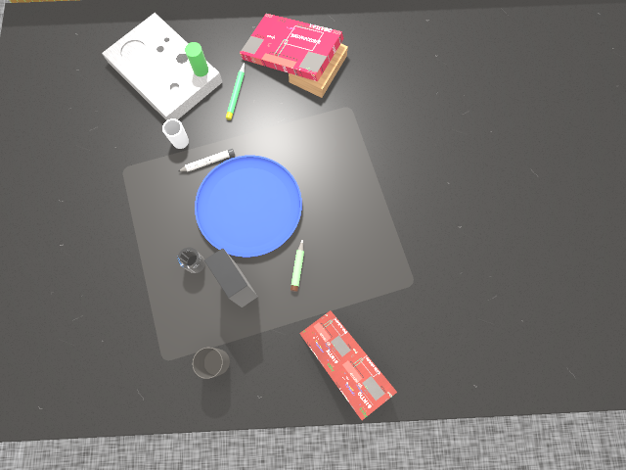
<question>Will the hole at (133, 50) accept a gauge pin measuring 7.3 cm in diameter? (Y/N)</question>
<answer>N</answer>
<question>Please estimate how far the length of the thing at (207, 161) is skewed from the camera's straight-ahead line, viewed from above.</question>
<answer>68°</answer>
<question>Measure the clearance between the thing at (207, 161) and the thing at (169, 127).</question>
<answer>3.9 cm</answer>
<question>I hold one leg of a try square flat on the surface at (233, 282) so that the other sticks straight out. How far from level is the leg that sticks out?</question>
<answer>90°</answer>
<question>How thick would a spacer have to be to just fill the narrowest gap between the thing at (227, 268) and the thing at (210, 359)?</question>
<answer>7.7 cm</answer>
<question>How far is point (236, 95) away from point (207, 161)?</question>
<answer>14.9 cm</answer>
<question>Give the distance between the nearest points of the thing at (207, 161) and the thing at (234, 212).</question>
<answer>1.1 cm</answer>
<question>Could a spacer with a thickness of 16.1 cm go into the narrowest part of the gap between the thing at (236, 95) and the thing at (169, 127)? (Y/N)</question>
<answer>N</answer>
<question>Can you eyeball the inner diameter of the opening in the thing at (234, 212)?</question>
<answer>19.0 cm</answer>
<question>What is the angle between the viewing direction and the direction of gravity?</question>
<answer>15°</answer>
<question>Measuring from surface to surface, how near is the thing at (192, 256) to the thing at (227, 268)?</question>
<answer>3.3 cm</answer>
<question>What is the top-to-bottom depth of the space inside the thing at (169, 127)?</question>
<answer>5.1 cm</answer>
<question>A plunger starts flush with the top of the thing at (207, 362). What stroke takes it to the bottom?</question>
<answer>6.9 cm</answer>
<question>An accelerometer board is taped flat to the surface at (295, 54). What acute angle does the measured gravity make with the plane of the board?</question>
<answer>75°</answer>
